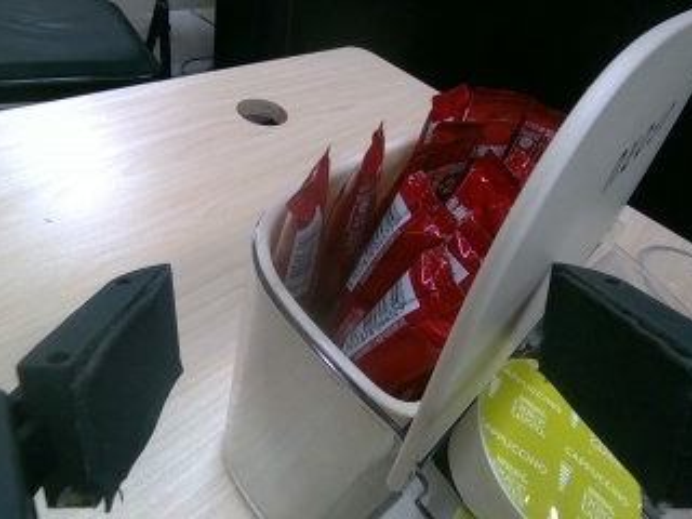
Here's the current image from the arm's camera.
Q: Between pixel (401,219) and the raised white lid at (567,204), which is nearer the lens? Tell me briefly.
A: Closer: the raised white lid at (567,204)
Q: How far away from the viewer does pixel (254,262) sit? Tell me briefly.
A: Maybe 0.123 m.
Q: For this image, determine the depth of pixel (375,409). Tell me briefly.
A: Maybe 0.103 m.
